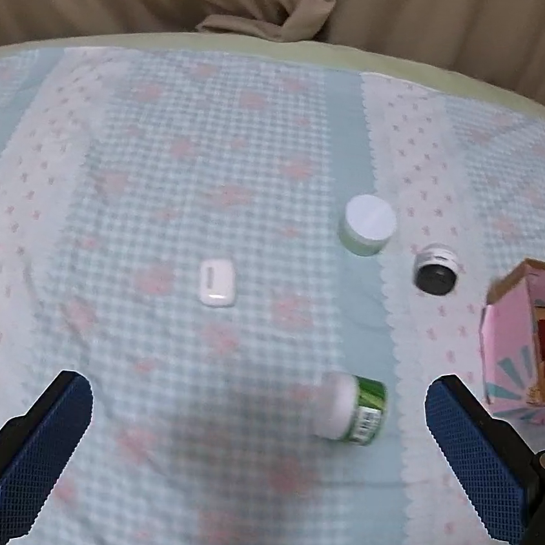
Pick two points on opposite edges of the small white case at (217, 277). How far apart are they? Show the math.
True size ≈ 6.0 cm
Edge pixels: (217, 259), (217, 307)
Size in pixels = 307 − 259 = 48 px
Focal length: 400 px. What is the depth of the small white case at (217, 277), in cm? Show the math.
Depth = focal length × true size ÷ size in pixels = 400 × 6.0 ÷ 48 = 50.0 cm
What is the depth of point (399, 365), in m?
0.445
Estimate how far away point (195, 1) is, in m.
0.747
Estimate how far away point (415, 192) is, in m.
0.575
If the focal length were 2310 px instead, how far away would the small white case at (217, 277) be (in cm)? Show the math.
Depth = focal length × true size ÷ size in pixels = 2310 × 6.0 ÷ 48 = 288.8 cm
